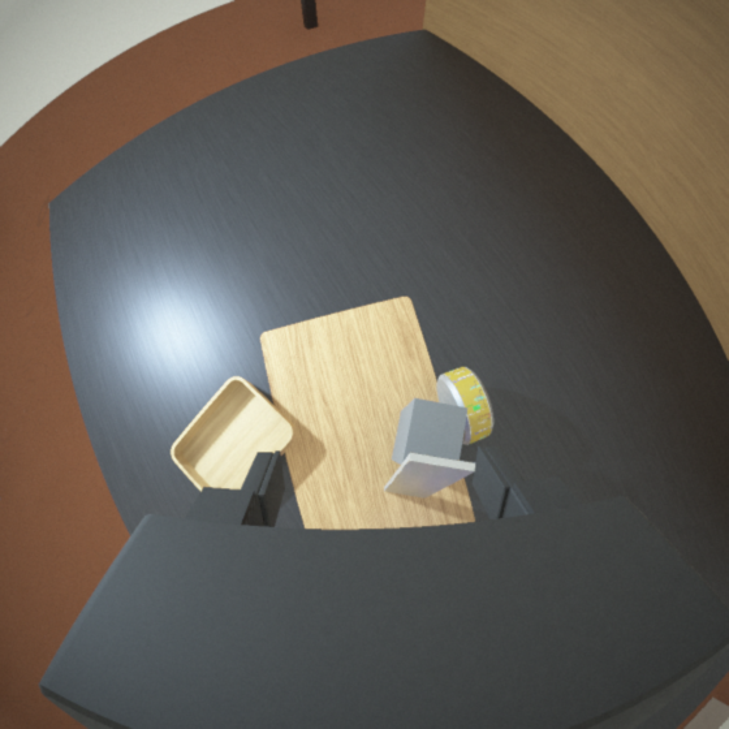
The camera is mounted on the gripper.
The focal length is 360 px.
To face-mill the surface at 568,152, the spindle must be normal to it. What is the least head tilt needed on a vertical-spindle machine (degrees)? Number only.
0
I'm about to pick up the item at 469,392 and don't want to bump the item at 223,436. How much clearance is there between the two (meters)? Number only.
0.177
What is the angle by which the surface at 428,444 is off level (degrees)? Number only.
0
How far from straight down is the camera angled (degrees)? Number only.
13
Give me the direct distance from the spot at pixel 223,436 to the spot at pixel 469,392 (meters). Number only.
0.303
